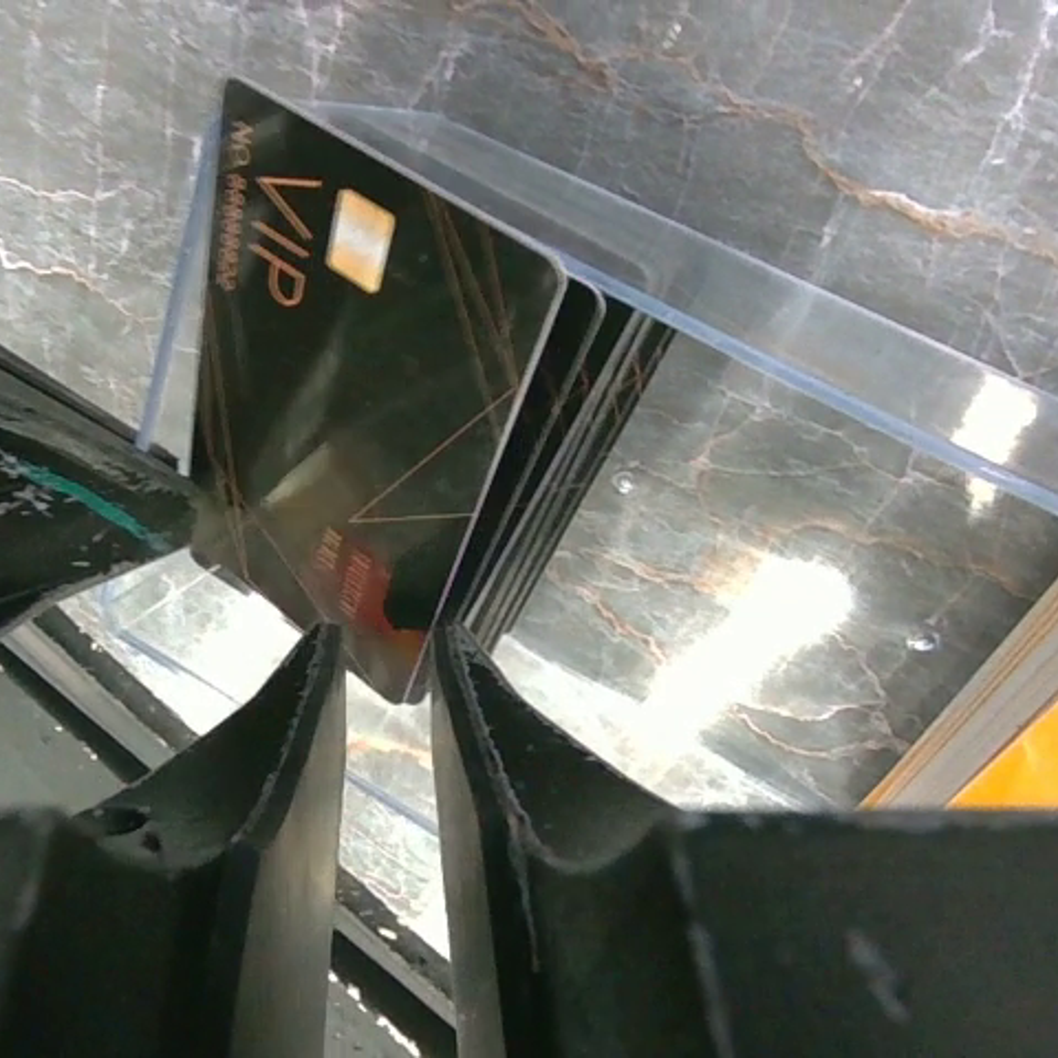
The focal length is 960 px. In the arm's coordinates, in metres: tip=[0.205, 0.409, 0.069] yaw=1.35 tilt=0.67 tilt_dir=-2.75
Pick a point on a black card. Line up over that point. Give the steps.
Black card: pixel (378, 296)
Where the gripper would land: (390, 640)
Error right in the picture: about 0.003 m
Error up in the picture: about 0.054 m
Picture right, in the arm's axes = (cos(yaw), sin(yaw)) = (cos(1.35), sin(1.35)) = (0.219, 0.976)
Picture up, in the arm's axes = (-sin(yaw), cos(yaw)) = (-0.976, 0.219)
Move = error right * picture right + error up * picture up = 0.003 * (0.219, 0.976) + 0.054 * (-0.976, 0.219) = (-0.052, 0.015) m
Goal = tip + move = (0.205, 0.409) + (-0.052, 0.015) = (0.153, 0.424) m
Distance to move = sqrt((-0.052)^2 + 0.015^2) = 0.054 m
Lined up to begin with (within 0.02 m)? 0.054 >= 0.02, so no
